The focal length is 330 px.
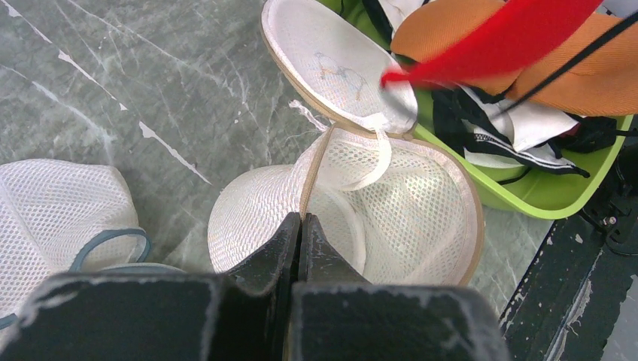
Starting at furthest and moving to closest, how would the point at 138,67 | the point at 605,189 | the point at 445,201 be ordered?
the point at 605,189
the point at 138,67
the point at 445,201

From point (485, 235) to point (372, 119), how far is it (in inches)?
8.88

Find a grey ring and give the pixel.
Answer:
(95, 240)

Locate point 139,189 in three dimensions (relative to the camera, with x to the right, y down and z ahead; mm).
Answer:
(-177, 7, 320)

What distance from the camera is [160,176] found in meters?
0.327

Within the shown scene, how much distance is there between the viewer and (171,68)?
35.7cm

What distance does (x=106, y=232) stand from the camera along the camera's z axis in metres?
0.245

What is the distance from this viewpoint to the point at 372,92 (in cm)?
28.6

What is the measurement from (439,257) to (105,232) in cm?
24.8

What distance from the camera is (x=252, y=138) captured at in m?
0.353

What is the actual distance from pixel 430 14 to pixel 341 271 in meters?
0.315

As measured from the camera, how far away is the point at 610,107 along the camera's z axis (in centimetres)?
25.3

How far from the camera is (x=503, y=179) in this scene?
38.8 cm

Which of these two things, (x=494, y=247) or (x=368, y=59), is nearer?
(x=368, y=59)

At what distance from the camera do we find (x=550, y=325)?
14.02 inches

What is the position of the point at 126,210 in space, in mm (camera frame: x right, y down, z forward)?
(-158, 23, 267)

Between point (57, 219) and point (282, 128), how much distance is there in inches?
8.71

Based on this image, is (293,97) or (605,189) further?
(605,189)
